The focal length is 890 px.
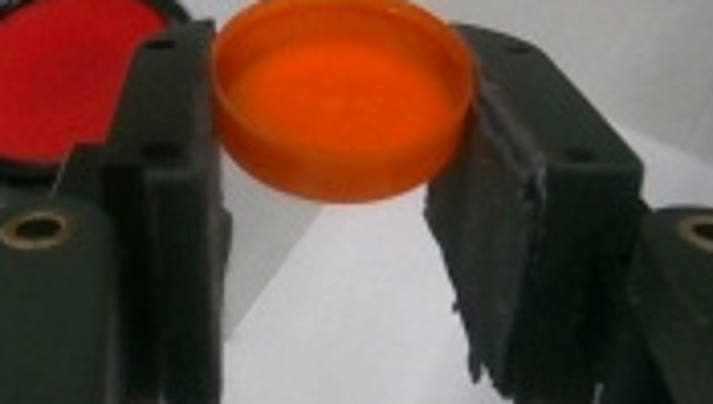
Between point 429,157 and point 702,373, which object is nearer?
point 702,373

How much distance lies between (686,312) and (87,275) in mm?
43

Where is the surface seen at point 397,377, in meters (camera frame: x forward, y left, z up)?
(0.179, -0.008, -0.035)

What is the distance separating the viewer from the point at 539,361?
0.08 m

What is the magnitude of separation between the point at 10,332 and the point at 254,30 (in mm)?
43

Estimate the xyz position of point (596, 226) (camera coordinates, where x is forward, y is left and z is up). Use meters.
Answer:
(0.073, -0.019, -0.002)

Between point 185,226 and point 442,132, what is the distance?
0.03 metres

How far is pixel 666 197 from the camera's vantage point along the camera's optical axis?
198 millimetres

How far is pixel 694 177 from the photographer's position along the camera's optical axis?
0.657 feet

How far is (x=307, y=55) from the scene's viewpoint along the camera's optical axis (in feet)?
0.29

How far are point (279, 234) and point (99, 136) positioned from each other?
0.156ft

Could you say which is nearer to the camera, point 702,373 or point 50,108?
point 702,373

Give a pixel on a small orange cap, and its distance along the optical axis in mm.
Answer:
(344, 91), 85 mm

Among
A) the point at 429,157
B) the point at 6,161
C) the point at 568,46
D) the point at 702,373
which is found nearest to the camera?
the point at 702,373

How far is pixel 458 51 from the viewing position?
0.09 m

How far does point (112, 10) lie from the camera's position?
0.22m

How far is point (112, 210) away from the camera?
0.07 metres

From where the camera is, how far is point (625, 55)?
8.76 inches
